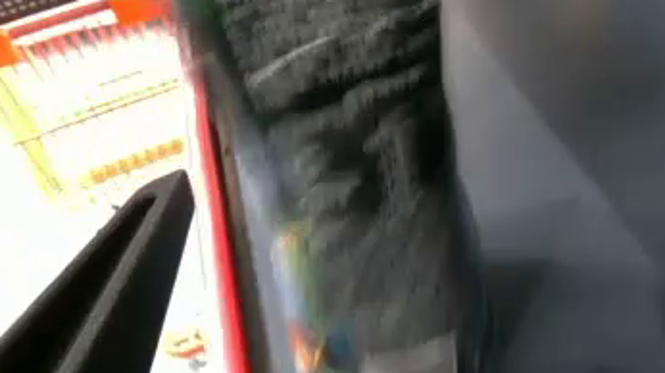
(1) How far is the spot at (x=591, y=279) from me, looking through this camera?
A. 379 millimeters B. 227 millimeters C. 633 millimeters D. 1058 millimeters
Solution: B
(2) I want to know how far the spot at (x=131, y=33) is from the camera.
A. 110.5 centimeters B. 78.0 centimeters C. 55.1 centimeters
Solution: B
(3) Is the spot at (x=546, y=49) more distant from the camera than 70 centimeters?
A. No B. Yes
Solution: A
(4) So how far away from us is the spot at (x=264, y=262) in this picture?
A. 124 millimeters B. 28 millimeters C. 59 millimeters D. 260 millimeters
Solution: D
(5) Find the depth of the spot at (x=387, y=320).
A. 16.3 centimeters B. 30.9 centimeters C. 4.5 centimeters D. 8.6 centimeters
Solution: A
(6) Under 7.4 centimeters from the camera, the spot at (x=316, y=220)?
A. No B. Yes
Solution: A
